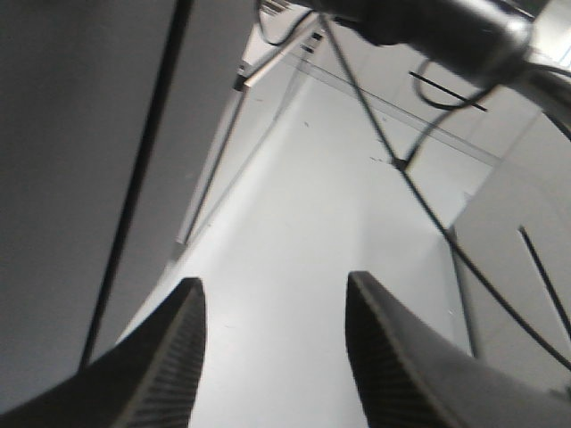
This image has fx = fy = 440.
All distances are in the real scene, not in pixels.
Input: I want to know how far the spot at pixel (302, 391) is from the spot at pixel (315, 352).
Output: They're about 0.16 meters apart.
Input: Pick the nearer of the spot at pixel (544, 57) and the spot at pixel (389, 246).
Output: Going with the spot at pixel (544, 57).
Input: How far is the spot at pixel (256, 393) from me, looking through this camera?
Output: Around 1.28 meters.
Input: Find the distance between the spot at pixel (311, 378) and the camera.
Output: The spot at pixel (311, 378) sits about 1.40 meters away.
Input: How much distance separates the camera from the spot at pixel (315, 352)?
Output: 1.48 meters.
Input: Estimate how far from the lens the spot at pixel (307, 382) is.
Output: It's roughly 1.37 meters from the lens.
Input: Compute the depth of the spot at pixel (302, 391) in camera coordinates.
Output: Looks like 1.35 meters.
